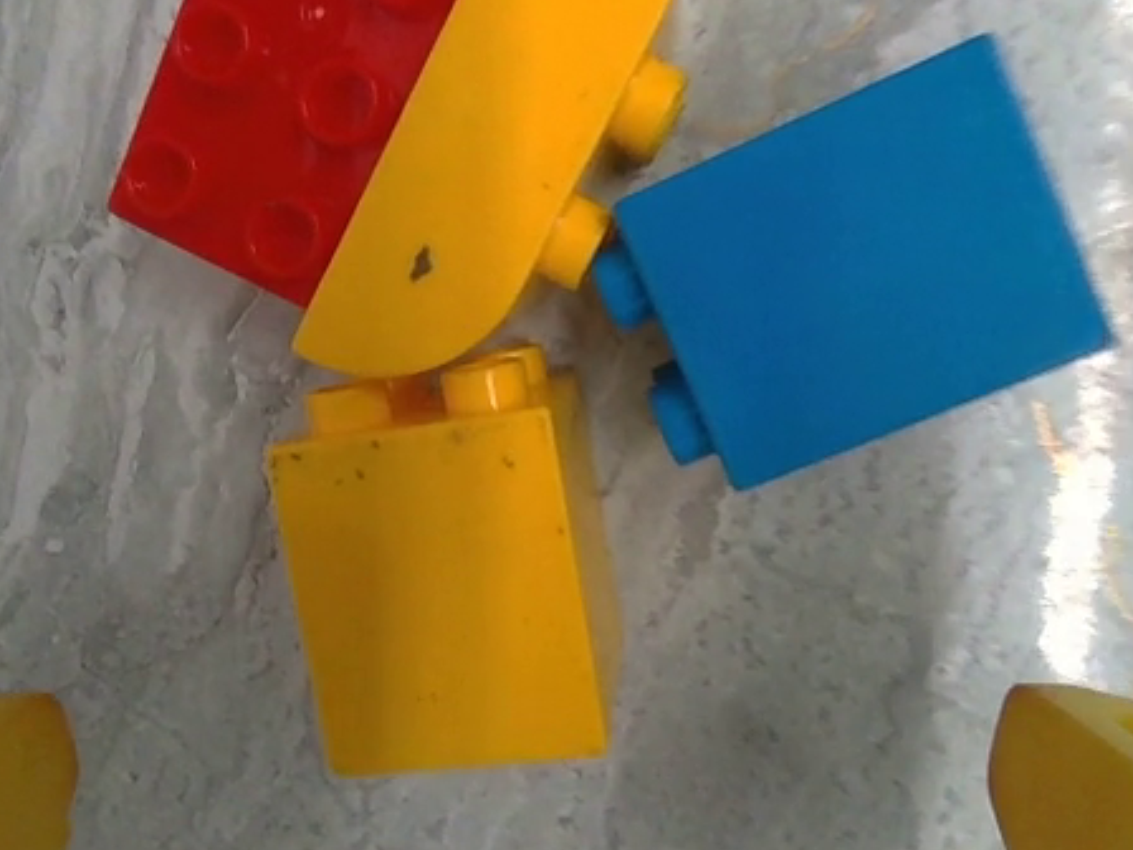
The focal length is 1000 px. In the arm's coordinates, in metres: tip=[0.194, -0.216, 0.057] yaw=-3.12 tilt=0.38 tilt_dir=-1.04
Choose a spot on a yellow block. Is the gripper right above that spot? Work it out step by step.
Yellow block: at (443, 590)
Where the gripper would land: (546, 701)
Error right in the picture ≈ -0.012 m
Error up in the picture ≈ 0.011 m
Picture right, in the arm's axes = (cos(yaw), sin(yaw)) = (cos(-3.12), sin(-3.12)) = (-1.000, -0.022)
Picture up, in the arm's axes = (-sin(yaw), cos(yaw)) = (0.022, -1.000)
Move = error right * picture right + error up * picture up = -0.012 * (-1.000, -0.022) + 0.011 * (0.022, -1.000) = (0.012, -0.011) m
Goal = tip + move = (0.194, -0.216) + (0.012, -0.011) = (0.206, -0.227) m
Distance to move = sqrt(0.012^2 + (-0.011)^2) = 0.016 m
Lined up (within 0.02 m)? 0.016 < 0.02, so yes
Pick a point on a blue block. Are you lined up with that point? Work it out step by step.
Blue block: at (871, 264)
Where the gripper would land: (546, 701)
Error right in the picture ≈ 0.031 m
Error up in the picture ≈ 0.044 m
Picture right, in the arm's axes = (cos(yaw), sin(yaw)) = (cos(-3.12), sin(-3.12)) = (-1.000, -0.022)
Picture up, in the arm's axes = (-sin(yaw), cos(yaw)) = (0.022, -1.000)
Move = error right * picture right + error up * picture up = 0.031 * (-1.000, -0.022) + 0.044 * (0.022, -1.000) = (-0.030, -0.045) m
Goal = tip + move = (0.194, -0.216) + (-0.030, -0.045) = (0.164, -0.261) m
Distance to move = sqrt((-0.030)^2 + (-0.045)^2) = 0.054 m
Lined up (within 0.02 m)? 0.054 >= 0.02, so no
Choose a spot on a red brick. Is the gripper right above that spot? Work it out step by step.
Red brick: at (312, 21)
Where the gripper would land: (546, 701)
Error right in the picture ≈ -0.028 m
Error up in the picture ≈ 0.072 m
Picture right, in the arm's axes = (cos(yaw), sin(yaw)) = (cos(-3.12), sin(-3.12)) = (-1.000, -0.022)
Picture up, in the arm's axes = (-sin(yaw), cos(yaw)) = (0.022, -1.000)
Move = error right * picture right + error up * picture up = -0.028 * (-1.000, -0.022) + 0.072 * (0.022, -1.000) = (0.030, -0.071) m
Goal = tip + move = (0.194, -0.216) + (0.030, -0.071) = (0.224, -0.287) m
Distance to move = sqrt(0.030^2 + (-0.071)^2) = 0.077 m
Lined up (within 0.02 m)? 0.077 >= 0.02, so no
